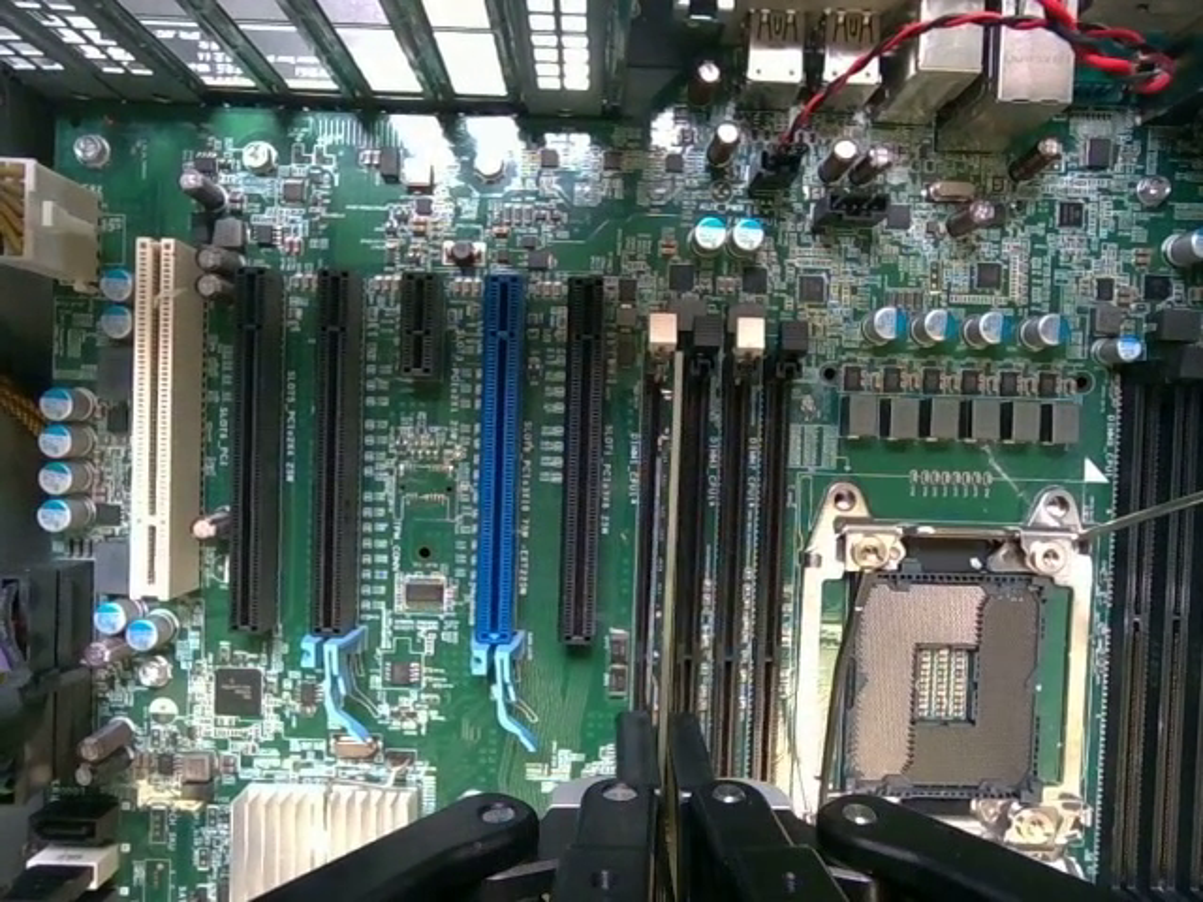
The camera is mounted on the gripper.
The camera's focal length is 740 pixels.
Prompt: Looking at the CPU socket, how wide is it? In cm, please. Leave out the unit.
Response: 5.2

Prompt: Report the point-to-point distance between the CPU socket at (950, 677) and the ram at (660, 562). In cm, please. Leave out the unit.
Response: 8.2

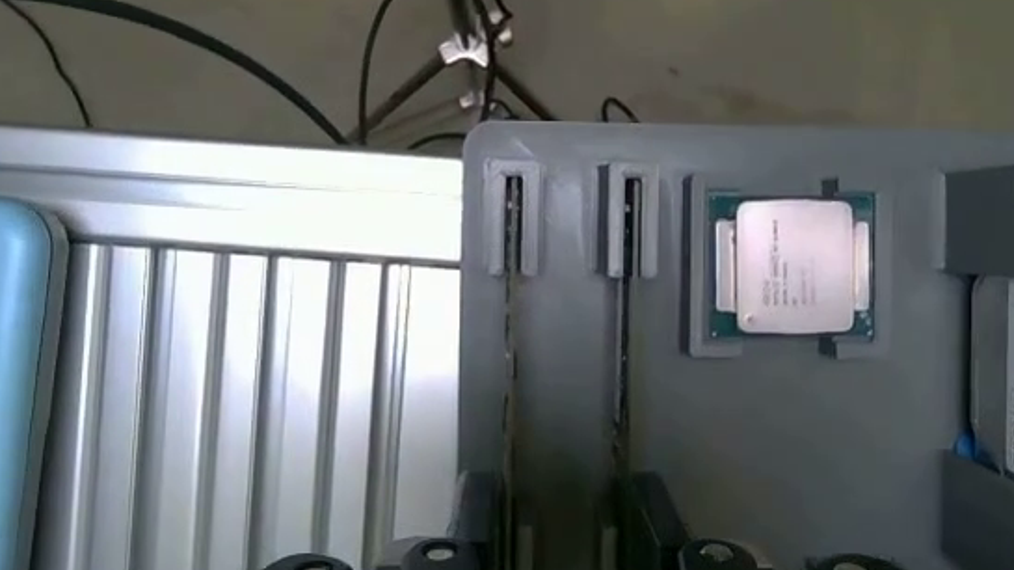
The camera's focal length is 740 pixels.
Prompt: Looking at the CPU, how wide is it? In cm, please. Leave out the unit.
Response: 5.0

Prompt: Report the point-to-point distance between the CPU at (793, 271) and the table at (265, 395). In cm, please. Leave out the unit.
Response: 18.0

